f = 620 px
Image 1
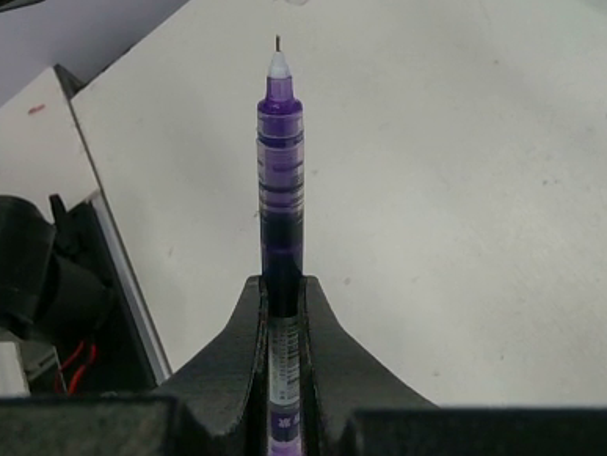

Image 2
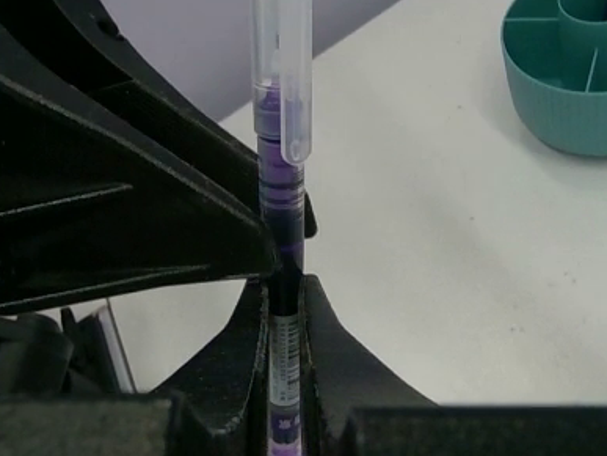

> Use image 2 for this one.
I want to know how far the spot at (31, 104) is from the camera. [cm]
13 cm
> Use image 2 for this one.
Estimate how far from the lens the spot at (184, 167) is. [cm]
13 cm
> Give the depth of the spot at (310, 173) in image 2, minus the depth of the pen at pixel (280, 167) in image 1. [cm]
48 cm
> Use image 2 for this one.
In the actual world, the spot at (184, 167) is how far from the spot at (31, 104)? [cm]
3 cm
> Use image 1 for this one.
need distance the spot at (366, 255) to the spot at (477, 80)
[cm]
15 cm
